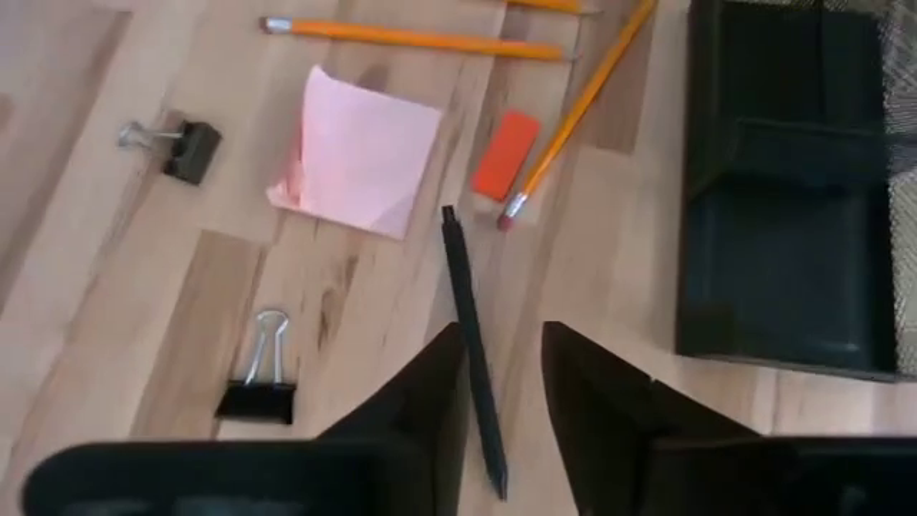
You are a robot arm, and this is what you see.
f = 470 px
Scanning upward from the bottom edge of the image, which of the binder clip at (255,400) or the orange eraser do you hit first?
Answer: The binder clip.
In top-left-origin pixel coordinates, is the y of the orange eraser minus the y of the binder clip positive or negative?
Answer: Negative.
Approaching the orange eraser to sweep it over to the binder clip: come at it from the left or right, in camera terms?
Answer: Right.
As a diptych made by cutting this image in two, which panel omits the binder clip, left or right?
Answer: Right.
